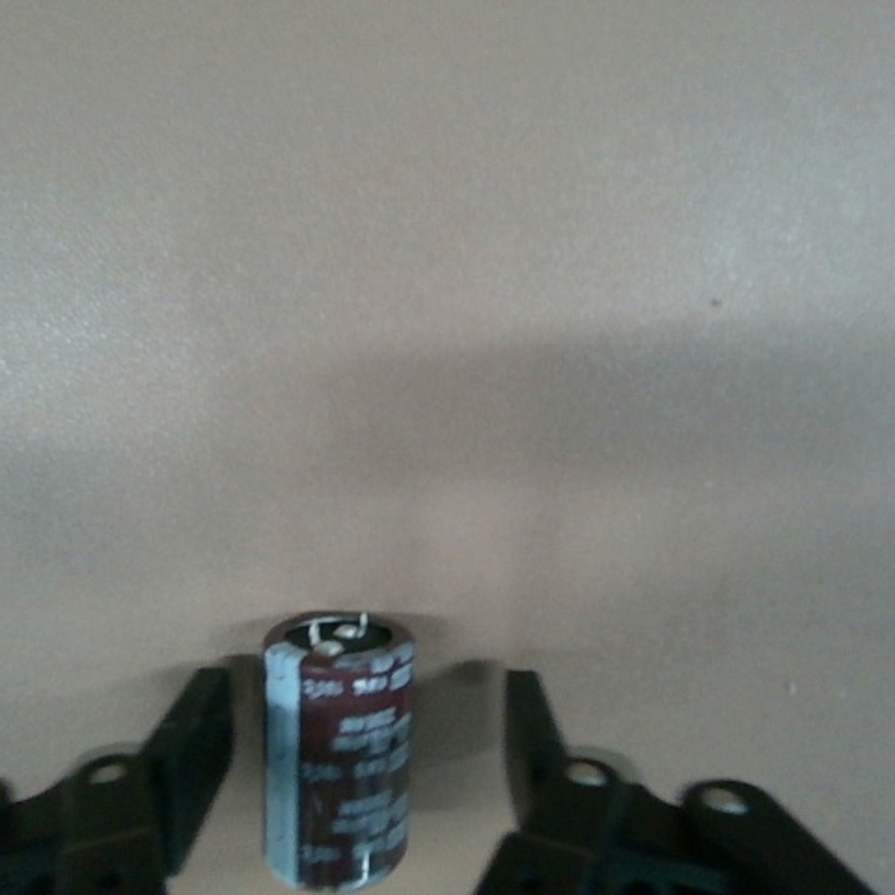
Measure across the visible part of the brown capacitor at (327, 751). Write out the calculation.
Actual span ≈ 2.8 cm
Opposite edges: (265, 751), (411, 751)
Apparent span = 411 - 265 = 146 px
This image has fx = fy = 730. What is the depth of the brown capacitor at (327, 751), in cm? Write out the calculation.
Distance = focal length * actual span / apparent span = 730 * 2.8 / 146 = 14.0 cm
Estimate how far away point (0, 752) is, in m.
0.161
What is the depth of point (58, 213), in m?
0.148
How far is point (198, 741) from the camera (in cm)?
13.4
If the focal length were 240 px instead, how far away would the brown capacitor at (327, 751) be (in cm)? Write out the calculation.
Distance = focal length * actual span / apparent span = 240 * 2.8 / 146 = 4.6 cm
